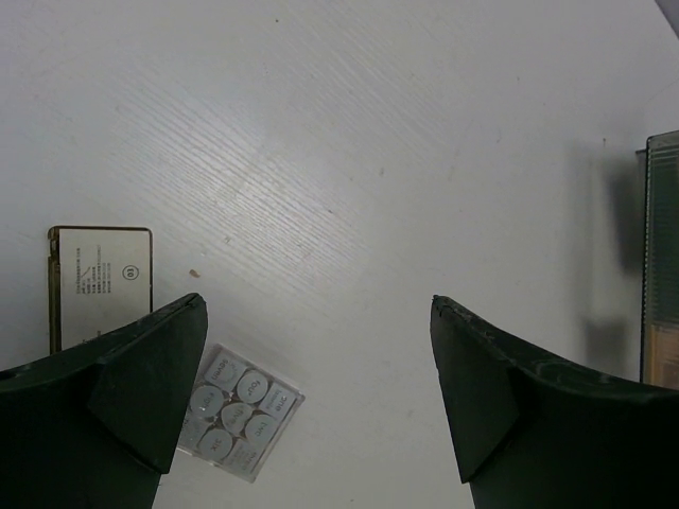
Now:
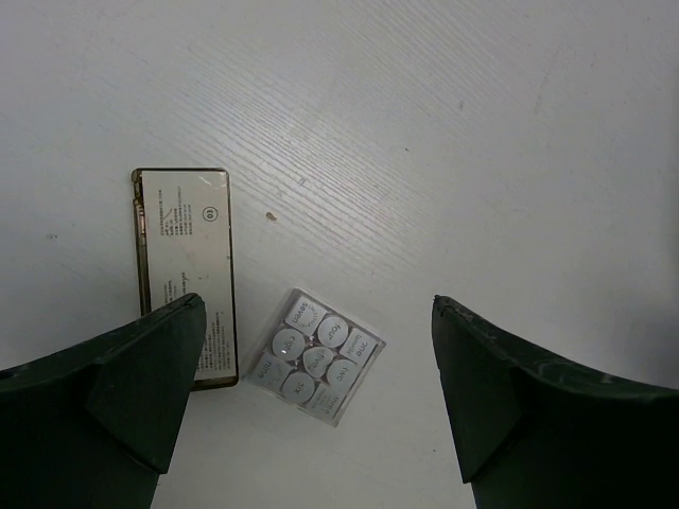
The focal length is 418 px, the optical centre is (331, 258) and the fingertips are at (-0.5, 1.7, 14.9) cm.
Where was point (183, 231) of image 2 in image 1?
[101, 289]
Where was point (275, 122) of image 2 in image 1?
[202, 183]
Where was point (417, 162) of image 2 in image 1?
[340, 223]
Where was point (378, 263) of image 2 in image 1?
[299, 319]
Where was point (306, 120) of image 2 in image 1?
[233, 181]
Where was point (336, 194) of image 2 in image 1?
[261, 253]
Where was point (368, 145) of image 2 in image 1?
[293, 207]
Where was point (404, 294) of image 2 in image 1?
[325, 348]
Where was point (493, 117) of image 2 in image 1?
[411, 183]
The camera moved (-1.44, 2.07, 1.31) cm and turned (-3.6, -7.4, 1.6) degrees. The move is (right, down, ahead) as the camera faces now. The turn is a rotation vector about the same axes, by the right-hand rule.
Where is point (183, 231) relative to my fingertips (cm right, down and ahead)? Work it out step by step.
Same point in image 1: (101, 289)
Lens distortion: small
Without the rotation = (101, 289) rotated by (3.6, 7.4, -1.6) degrees = (168, 267)
Disparity in y = 267 - 231 = 36 px
Pixels from centre = 267 - 258 = 9 px
Depth = (focal length * move down - pixels from centre * move ahead) / disparity = (418 * 2.07 - 9 * 1.31) / 36 = (865.26 - 11.79) / 36 = 853.47 / 36 = 23.7 cm
Right of the camera = (x - centre x) * depth / focal length = (183 - 331) * 23.7 / 418 = -8.4 cm
Down from the camera = (y - centre y) * depth / focal length = (231 - 258) * 23.7 / 418 = -1.5 cm
From the fingertips = (right, down, depth) - fingertips = (-8.4, -1.5, 23.7) - (-0.5, 1.7, 14.9) = (-7.9, -3.2, 8.8) cm
Is that point where the fingertips would close? no
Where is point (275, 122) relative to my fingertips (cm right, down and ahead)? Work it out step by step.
Same point in image 1: (202, 183)
Lens distortion: small
Without the rotation = (202, 183) rotated by (3.6, 7.4, -1.6) degrees = (256, 161)
Disparity in y = 161 - 122 = 39 px
Pixels from centre = 161 - 258 = -97 px
Depth = (focal length * move down - pixels from centre * move ahead) / disparity = (418 * 2.07 - (-97) * 1.31) / 39 = (865.26 - (-127.07)) / 39 = 992.33 / 39 = 25.4 cm
Right of the camera = (x - centre x) * depth / focal length = (275 - 331) * 25.4 / 418 = -3.4 cm
Down from the camera = (y - centre y) * depth / focal length = (122 - 258) * 25.4 / 418 = -8.3 cm
From the fingertips = (right, down, depth) - fingertips = (-3.4, -8.3, 25.4) - (-0.5, 1.7, 14.9) = (-2.9, -10.0, 10.5) cm
Is that point where the fingertips would close? no
